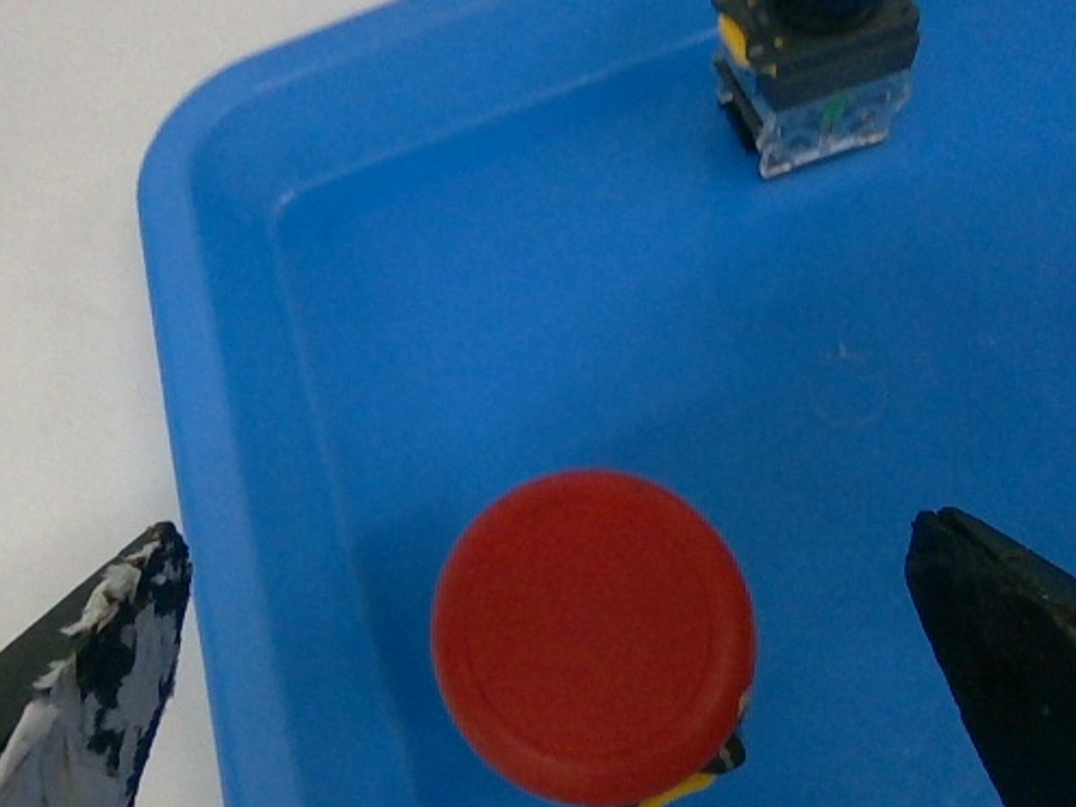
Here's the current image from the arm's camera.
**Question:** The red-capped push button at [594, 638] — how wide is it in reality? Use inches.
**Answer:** 1.5 in.

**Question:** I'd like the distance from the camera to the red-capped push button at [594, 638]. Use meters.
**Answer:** 0.099 m.

